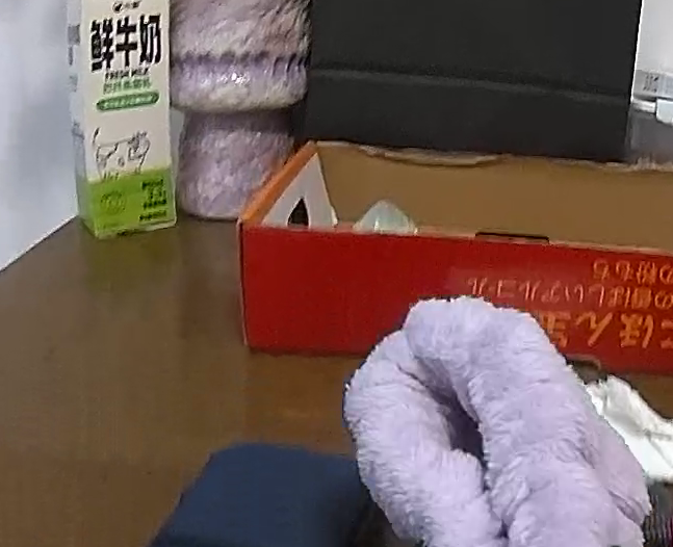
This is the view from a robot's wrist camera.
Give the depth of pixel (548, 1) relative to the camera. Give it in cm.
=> 55.7 cm
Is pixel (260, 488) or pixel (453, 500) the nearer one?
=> pixel (453, 500)
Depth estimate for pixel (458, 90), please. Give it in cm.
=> 59.1 cm
